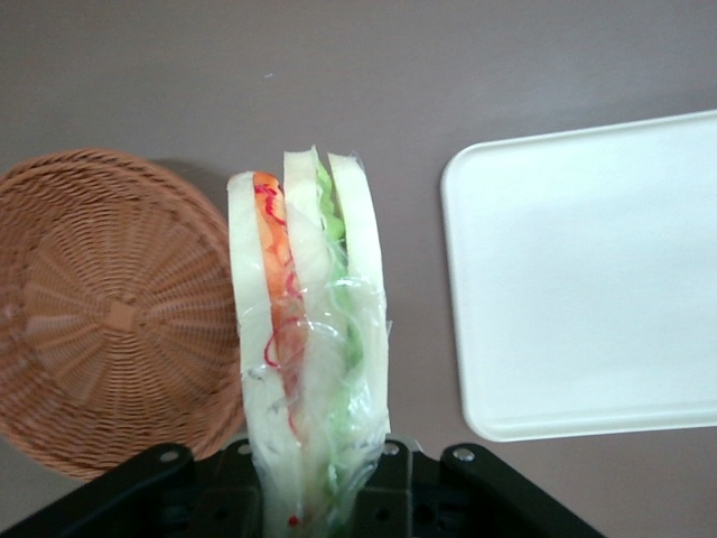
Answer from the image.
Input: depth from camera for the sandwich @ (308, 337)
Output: Around 109 millimeters.
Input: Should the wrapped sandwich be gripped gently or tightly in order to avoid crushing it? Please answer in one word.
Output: Gently
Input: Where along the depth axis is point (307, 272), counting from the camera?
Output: Estimated at 114 millimeters.
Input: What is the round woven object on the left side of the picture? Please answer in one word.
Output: Basket
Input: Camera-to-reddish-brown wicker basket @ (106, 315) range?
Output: It's about 404 millimeters away.
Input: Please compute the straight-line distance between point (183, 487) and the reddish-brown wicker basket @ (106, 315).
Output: approx 363 millimeters
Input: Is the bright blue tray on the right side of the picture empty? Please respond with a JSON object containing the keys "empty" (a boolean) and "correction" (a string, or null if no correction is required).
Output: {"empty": true, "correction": "The tray on the right is white, not bright blue."}
